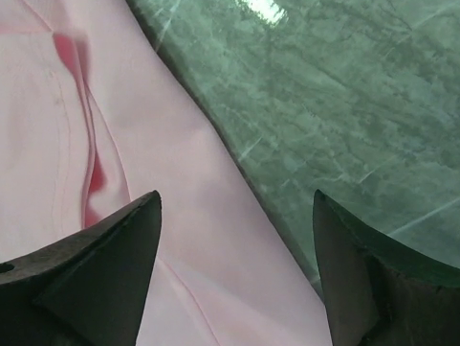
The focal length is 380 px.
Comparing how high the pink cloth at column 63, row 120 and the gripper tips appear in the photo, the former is higher.
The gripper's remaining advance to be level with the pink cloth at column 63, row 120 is 6.5 centimetres.
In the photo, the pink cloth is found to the left of the gripper.
